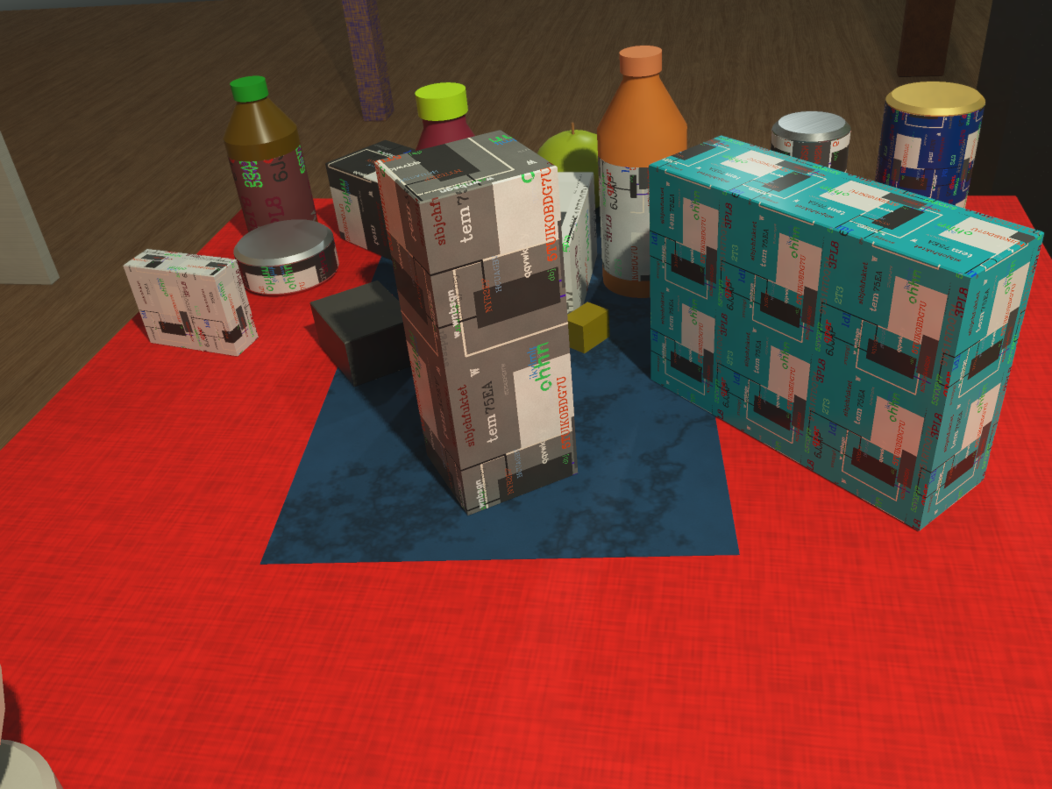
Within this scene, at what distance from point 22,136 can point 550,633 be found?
3765 mm

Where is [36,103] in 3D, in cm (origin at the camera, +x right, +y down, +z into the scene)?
(-199.7, -118.9, 391.1)

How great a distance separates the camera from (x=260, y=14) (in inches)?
193.12

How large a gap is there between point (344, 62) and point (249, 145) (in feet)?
11.325

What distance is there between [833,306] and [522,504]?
208 millimetres

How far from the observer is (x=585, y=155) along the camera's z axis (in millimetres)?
848

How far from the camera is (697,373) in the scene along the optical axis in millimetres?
617

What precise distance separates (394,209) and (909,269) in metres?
0.256

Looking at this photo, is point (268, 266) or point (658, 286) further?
point (268, 266)

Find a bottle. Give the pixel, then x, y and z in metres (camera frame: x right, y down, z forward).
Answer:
[623,167], at (0.071, -0.166, 0.698)

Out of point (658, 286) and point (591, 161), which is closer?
point (658, 286)

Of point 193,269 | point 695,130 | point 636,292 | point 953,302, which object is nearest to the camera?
point 953,302

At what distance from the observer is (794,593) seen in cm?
49.3

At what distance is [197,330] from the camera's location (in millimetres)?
734

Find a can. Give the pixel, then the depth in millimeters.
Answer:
(930, 139), 748 millimeters

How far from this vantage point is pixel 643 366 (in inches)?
26.64

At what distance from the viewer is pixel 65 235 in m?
2.762

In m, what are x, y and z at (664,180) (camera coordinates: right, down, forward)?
(0.082, -0.127, 0.567)

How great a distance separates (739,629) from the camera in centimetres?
47.7
